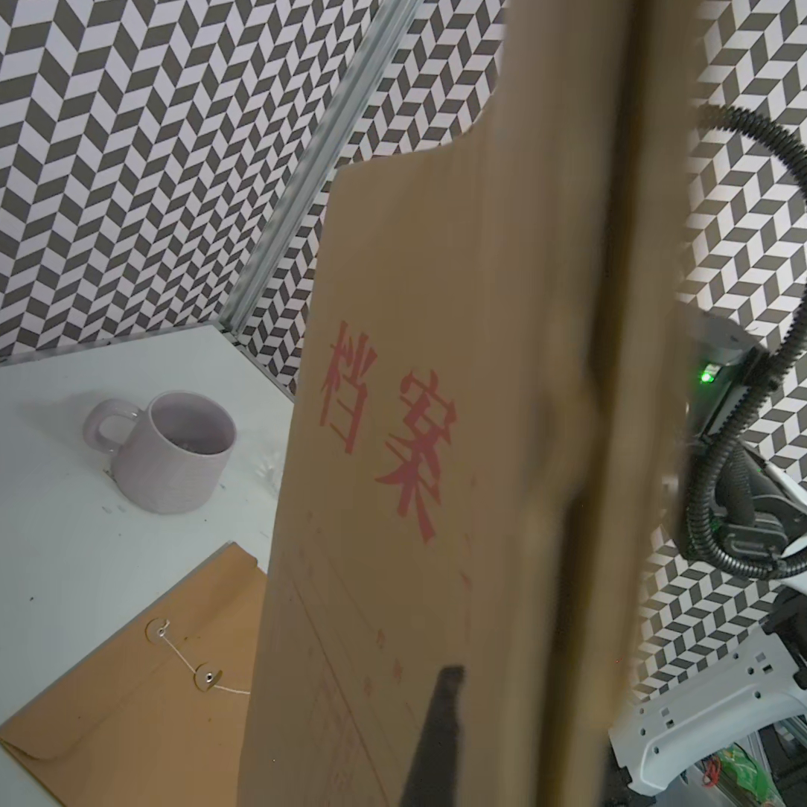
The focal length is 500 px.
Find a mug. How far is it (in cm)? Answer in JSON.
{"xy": [169, 461], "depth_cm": 50.2}
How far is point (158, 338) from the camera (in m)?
0.69
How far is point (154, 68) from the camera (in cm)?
47.0
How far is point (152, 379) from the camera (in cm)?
64.8
